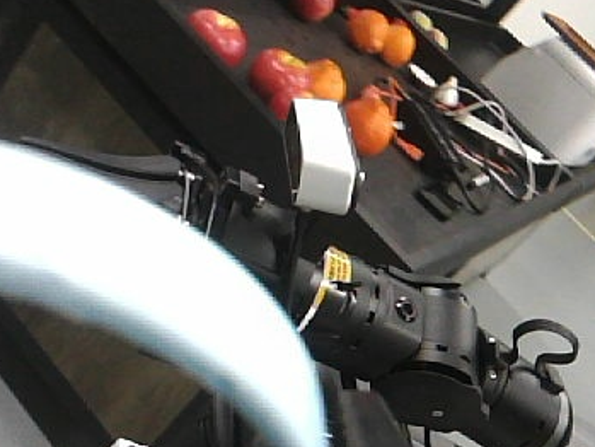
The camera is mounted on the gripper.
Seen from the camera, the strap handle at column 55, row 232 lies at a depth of 8 cm.
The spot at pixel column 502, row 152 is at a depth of 204 cm.
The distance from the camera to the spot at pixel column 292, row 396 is 9 cm.
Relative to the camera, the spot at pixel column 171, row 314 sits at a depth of 8 cm.
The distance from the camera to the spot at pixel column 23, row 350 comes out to 154 cm.
